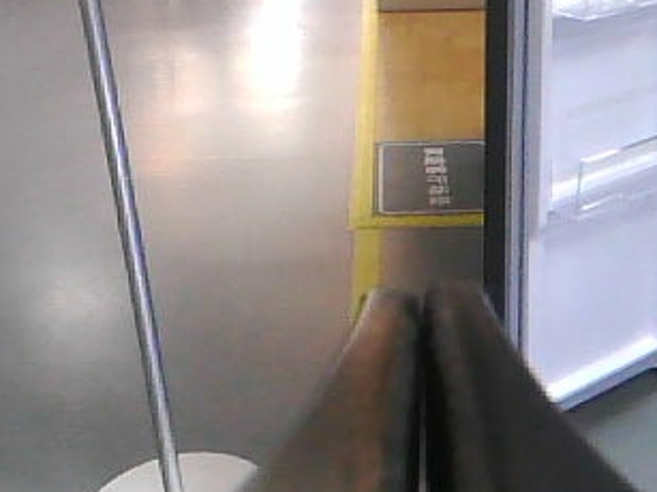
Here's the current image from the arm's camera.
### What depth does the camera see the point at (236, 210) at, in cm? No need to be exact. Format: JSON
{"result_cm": 234}

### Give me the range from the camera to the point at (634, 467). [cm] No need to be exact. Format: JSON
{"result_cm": 150}

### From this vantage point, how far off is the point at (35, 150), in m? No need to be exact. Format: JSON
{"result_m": 2.71}

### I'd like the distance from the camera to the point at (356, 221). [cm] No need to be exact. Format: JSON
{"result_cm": 226}

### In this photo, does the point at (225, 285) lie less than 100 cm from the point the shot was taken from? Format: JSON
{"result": false}

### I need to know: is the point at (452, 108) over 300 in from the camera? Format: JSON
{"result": false}

